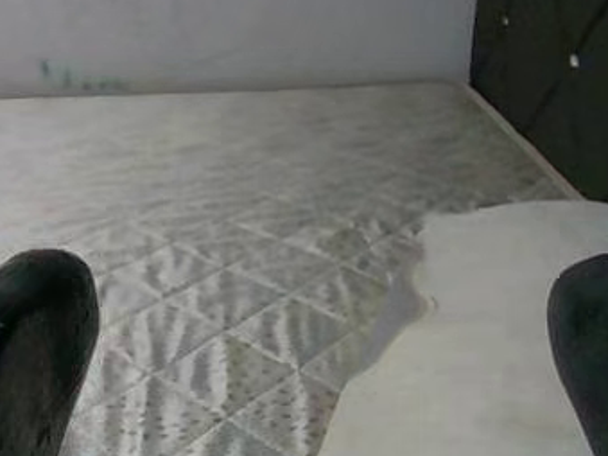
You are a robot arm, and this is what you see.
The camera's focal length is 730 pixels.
- Which is farther out, the point at (76, 367) or the point at (151, 219)? Return JSON.
- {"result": "point at (151, 219)"}
- Which is farther out, the point at (479, 388) or the point at (284, 266)? Return JSON.
- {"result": "point at (284, 266)"}
- Which is farther out, the point at (338, 203) or the point at (248, 446)? Return JSON.
- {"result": "point at (338, 203)"}
- Please estimate how far the point at (284, 266) lies from the point at (76, 367). I need it in centimetres. Return JSON.
- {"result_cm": 78.1}
- So is the point at (196, 358) further from the camera than 50 cm, would you say? Return JSON.
- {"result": true}
